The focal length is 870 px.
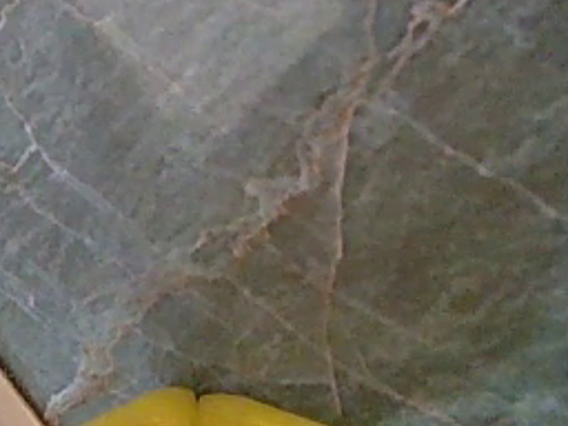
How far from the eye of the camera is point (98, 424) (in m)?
0.082

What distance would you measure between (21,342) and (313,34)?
1.99 inches

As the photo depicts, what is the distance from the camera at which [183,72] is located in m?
0.072

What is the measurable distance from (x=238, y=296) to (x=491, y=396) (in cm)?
2.4

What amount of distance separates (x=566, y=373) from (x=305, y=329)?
0.073 feet

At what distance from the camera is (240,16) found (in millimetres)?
68

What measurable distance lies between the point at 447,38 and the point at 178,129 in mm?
25

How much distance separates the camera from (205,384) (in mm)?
89

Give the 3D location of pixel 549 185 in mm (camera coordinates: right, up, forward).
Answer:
(20, 2, 68)

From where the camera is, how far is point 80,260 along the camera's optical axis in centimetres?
8.6

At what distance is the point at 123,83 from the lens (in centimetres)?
7.5

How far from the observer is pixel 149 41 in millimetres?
72

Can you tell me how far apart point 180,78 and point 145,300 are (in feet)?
0.081

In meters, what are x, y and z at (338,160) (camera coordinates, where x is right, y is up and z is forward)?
(0.004, 0.004, 0.072)

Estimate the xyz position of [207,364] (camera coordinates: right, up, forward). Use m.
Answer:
(-0.008, -0.015, 0.088)

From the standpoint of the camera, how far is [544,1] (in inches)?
2.39

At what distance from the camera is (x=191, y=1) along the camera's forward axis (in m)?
0.069

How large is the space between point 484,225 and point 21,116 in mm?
43
